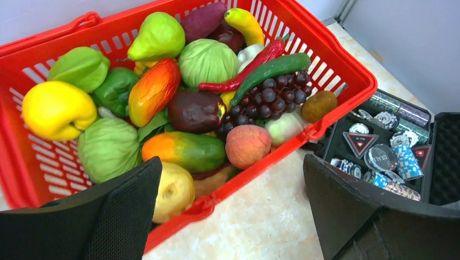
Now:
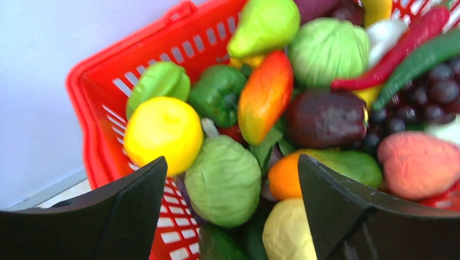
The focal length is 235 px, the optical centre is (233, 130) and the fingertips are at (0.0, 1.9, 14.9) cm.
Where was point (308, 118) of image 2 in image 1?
[179, 109]
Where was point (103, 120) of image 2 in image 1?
[8, 101]
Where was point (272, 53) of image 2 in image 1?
[164, 59]
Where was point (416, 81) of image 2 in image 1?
[257, 88]
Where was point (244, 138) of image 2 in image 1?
[133, 122]
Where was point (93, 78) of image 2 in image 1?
[2, 65]
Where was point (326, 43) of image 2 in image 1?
[201, 56]
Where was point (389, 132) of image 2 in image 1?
[237, 122]
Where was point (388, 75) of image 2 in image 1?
[241, 82]
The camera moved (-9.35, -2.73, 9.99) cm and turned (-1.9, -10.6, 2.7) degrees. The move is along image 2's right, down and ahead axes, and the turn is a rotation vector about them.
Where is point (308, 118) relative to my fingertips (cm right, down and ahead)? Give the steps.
Same point in image 1: (179, 109)
Lens distortion: small
Without the rotation = (179, 109) rotated by (1.9, 10.6, -2.7) degrees = (222, 103)
Parallax in x = 222 - 308 = -86 px
Pixels from centre = 222 - 233 = -11 px
Depth = (focal length * move right - pixels from centre * move ahead) / parallax = (235 * (-9.35) - (-11) * 9.99) / (-86) = (-2197.25 - (-109.89)) / (-86) = -2087.36 / (-86) = 24.3 cm
Right of the camera = (x - centre x) * depth / focal length = (308 - 233) * 24.3 / 235 = 7.8 cm
Down from the camera = (y - centre y) * depth / focal length = (118 - 130) * 24.3 / 235 = -1.2 cm
Offset = (right, down, depth) - fingertips = (7.8, -1.2, 24.3) - (0.0, 1.9, 14.9) = (7.8, -3.1, 9.4) cm
Is that point where the fingertips would close? no
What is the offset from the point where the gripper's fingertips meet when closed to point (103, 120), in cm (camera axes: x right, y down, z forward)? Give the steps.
Same point in image 1: (8, 101)
Lens distortion: small, but the parallax is too slight for a reliable depth
Depth by eye ~ 23.4 cm
Right of the camera ~ -13.1 cm
Down from the camera ~ -1.0 cm
Offset = (right, down, depth) - fingertips = (-13.1, -1.0, 23.4) - (0.0, 1.9, 14.9) = (-13.1, -2.9, 8.5) cm
Is that point where the fingertips would close? no
